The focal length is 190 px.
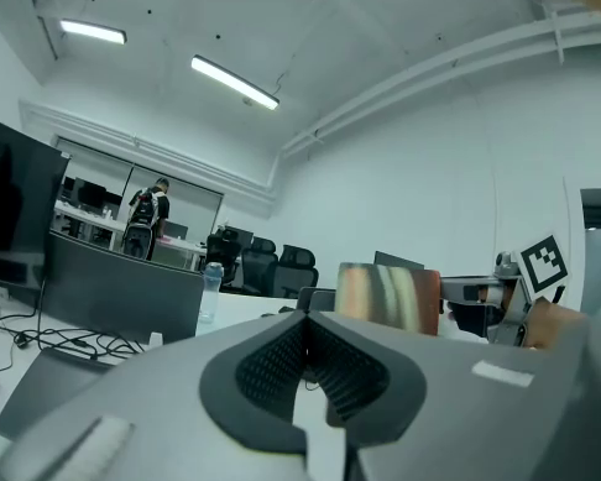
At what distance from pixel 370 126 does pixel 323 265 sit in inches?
74.01

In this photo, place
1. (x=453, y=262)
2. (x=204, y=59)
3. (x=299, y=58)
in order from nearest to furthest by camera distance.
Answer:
(x=453, y=262) < (x=204, y=59) < (x=299, y=58)

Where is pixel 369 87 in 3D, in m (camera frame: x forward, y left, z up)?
(1.936, -0.930, 2.048)

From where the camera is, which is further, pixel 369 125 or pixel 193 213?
pixel 193 213

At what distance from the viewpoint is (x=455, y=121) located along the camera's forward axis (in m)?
1.15

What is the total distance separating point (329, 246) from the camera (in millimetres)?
2233

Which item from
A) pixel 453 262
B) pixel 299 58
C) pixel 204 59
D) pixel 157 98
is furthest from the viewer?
pixel 157 98

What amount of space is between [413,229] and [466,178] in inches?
23.23

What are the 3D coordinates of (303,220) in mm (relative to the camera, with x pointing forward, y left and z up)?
(2800, -46, 298)

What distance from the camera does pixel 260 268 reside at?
2.01 m

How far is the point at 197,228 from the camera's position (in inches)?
124.33

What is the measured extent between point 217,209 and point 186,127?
1.57m

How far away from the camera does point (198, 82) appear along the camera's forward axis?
7.181 ft

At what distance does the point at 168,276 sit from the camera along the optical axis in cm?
45.3

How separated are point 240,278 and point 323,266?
1580mm

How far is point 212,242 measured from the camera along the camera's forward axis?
2.50 m

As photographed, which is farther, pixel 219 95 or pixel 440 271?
pixel 219 95

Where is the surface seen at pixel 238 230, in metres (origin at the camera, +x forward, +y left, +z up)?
(2.645, 0.909, 0.135)

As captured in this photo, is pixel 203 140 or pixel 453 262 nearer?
pixel 453 262

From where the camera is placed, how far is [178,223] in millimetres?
2974

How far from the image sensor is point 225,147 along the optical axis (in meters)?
3.00

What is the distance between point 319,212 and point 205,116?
2.67 meters

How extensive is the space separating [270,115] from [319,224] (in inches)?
87.64
